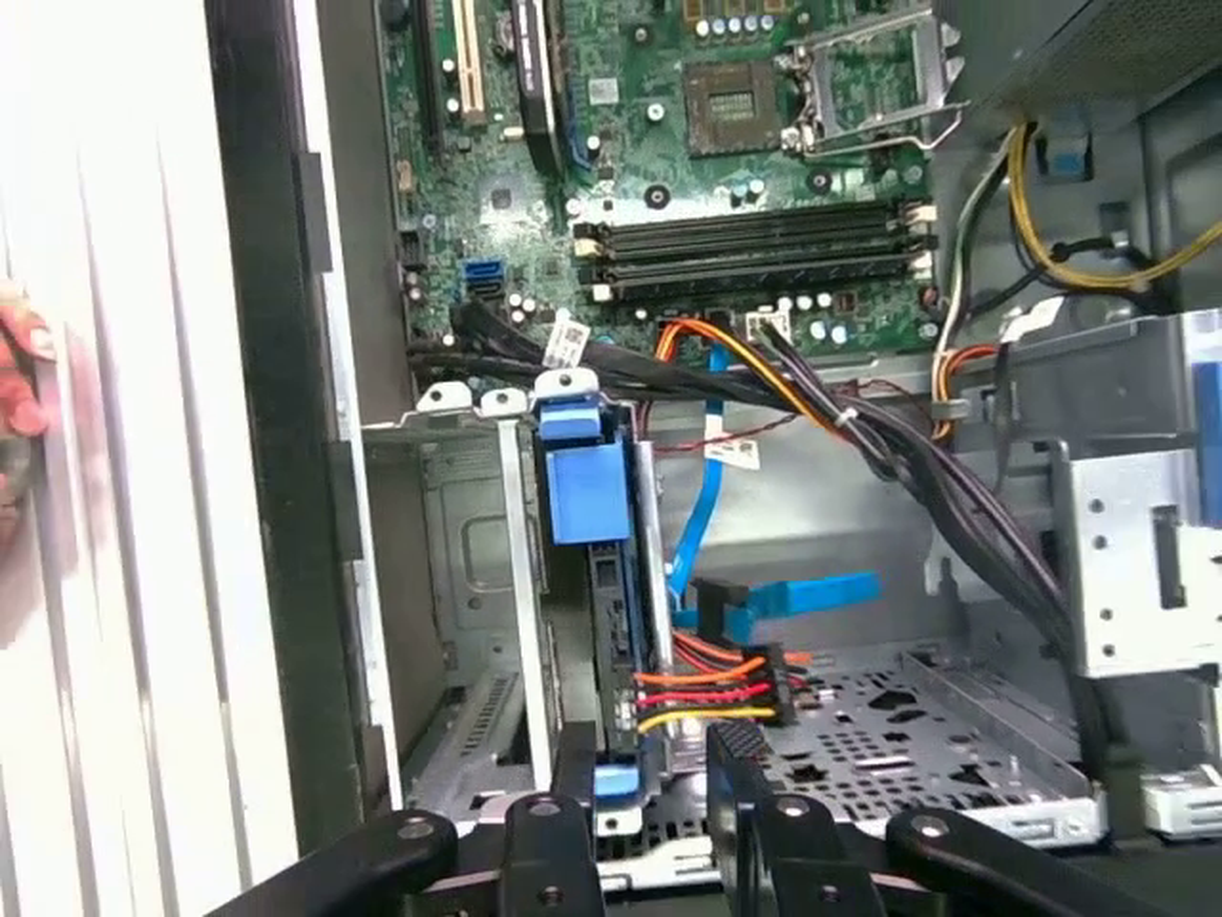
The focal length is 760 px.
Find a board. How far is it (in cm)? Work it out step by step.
Location: (478, 199)
Edges: (398, 178), (927, 178)
Size in pixels = 927 - 398 = 529 px
Actual size ≈ 24.1 cm
Depth = focal length * actual size / size in pixels = 760 * 24.1 / 529 = 34.6 cm
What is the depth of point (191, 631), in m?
0.372
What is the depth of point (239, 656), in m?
0.373
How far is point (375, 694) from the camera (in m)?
0.201
